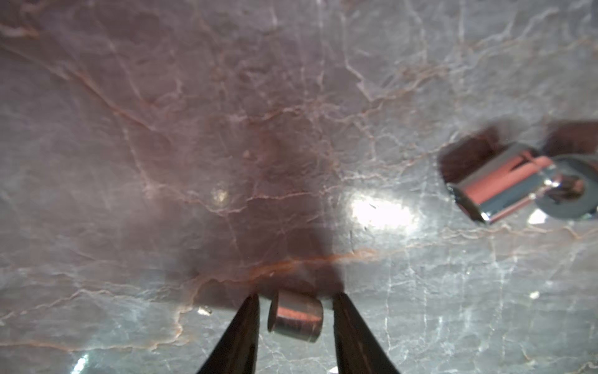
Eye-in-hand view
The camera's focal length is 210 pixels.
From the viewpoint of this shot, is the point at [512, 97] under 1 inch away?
no

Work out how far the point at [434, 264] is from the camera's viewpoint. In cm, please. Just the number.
8.9

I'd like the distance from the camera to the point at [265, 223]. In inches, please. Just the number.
3.2

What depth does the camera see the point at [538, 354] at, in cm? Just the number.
11.6

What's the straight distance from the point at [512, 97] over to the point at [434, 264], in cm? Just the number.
6.2

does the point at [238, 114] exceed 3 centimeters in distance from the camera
yes

